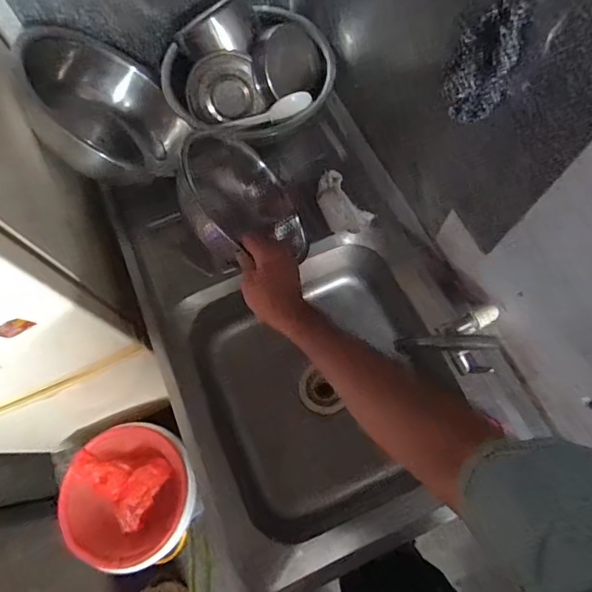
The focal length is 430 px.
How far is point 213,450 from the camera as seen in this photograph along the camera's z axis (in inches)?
28.65

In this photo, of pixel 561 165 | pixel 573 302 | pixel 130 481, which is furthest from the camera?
pixel 130 481

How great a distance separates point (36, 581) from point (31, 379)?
40.19 inches

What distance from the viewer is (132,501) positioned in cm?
113.4

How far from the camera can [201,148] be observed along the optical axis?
656 millimetres

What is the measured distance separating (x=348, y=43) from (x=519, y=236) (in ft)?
1.617

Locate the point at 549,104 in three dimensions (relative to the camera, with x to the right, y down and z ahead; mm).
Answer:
(254, -194, 426)

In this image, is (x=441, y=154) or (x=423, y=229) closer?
(x=441, y=154)

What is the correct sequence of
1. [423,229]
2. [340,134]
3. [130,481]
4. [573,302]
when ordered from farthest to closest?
[130,481]
[340,134]
[423,229]
[573,302]

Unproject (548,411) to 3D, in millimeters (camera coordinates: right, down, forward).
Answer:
(386, 174, 680)

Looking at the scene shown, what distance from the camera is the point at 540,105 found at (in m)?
0.436

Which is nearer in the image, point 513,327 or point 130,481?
point 513,327

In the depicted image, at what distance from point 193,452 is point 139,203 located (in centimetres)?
47.9

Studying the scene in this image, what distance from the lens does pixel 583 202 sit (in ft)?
1.456

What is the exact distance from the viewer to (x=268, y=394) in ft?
2.946

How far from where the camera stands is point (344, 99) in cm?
86.4

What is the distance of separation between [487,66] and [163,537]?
1.221m

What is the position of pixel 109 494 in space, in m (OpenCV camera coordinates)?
(-0.479, 0.504, 1.123)

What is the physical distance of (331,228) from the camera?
823mm

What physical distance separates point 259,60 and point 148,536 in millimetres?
1144

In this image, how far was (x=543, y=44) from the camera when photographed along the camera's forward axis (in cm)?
39.8

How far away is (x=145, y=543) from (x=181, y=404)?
23.99 inches

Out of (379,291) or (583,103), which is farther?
(379,291)
